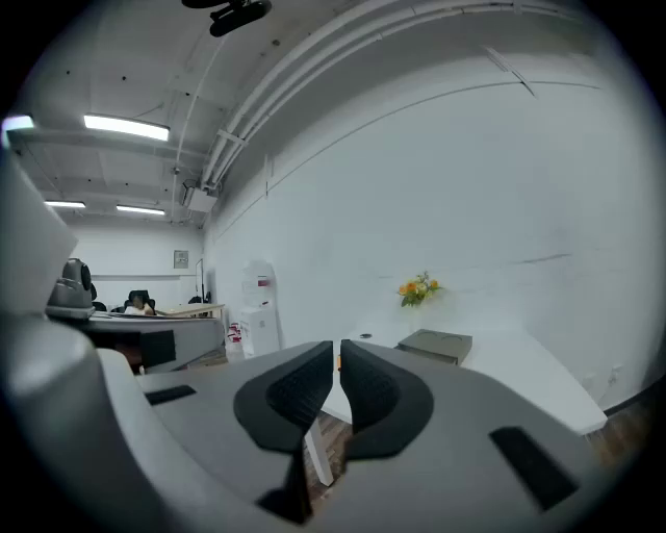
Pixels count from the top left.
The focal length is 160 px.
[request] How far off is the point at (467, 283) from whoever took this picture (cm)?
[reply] ~58.7 cm
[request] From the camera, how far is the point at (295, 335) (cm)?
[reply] ~130.5 cm
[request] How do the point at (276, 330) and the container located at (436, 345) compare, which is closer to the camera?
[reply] the container located at (436, 345)
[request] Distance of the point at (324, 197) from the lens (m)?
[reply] ~1.110 m
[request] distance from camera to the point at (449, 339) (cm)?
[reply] ~48.2 cm
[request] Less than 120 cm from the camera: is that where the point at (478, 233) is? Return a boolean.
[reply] true
